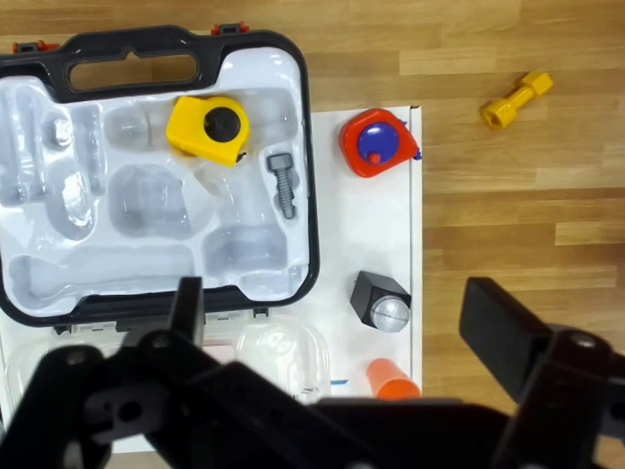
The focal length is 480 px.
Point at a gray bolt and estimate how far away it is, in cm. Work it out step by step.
Location: (281, 163)
Opposite edges: (279, 154), (283, 214)
Span in the image = sqrt((283 - 279)^2 + (214 - 154)^2) = 60 px
Physical span ≈ 5.0 cm
Depth = focal length * physical span / span in the image = 480 * 5.0 / 60 = 40.0 cm
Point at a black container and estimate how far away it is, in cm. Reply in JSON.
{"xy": [131, 310], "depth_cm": 41.8}
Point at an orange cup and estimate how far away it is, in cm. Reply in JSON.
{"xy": [391, 385], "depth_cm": 42.6}
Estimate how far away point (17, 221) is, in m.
0.400
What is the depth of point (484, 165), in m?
0.550
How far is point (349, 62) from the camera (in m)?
0.530
